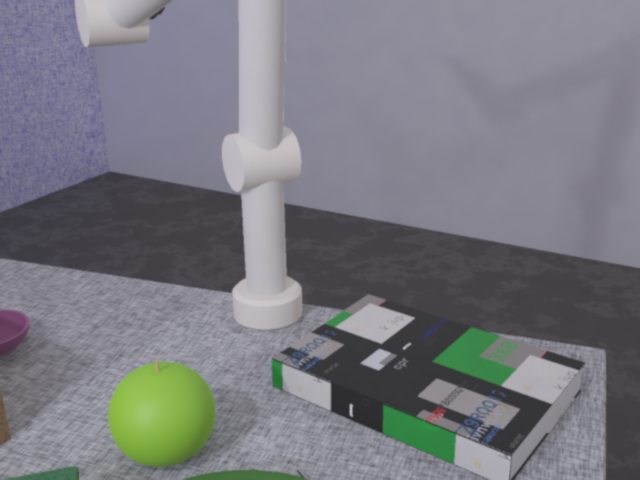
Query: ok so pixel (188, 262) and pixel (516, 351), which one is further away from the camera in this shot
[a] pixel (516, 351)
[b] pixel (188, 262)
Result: b
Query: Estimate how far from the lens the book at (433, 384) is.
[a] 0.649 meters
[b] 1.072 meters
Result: a
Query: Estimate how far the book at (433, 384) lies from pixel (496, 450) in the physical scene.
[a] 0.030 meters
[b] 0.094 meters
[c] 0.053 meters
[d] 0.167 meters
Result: b
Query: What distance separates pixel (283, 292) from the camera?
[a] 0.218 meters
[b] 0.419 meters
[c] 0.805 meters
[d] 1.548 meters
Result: c
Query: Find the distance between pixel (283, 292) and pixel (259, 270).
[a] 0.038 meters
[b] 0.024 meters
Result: a
